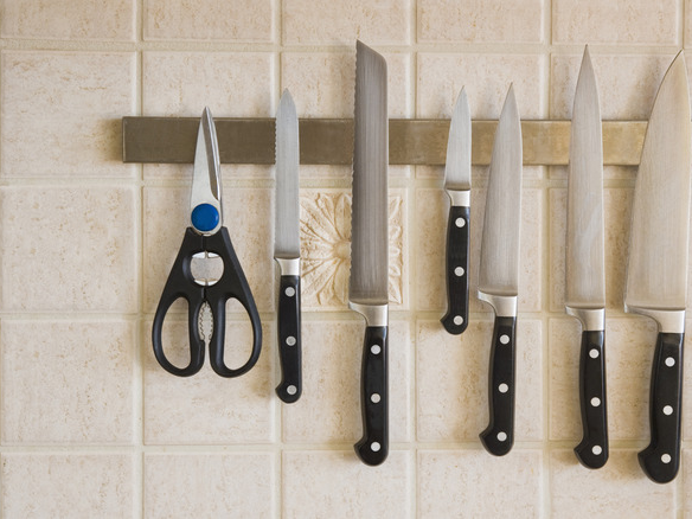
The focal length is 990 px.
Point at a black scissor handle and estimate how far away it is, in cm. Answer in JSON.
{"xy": [219, 303], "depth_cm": 76.3}
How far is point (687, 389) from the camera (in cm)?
79.9
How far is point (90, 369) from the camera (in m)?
0.79
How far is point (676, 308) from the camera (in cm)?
77.2
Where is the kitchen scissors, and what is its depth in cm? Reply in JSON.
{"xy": [205, 283], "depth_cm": 76.5}
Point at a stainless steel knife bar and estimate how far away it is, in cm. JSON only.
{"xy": [434, 140], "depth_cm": 78.6}
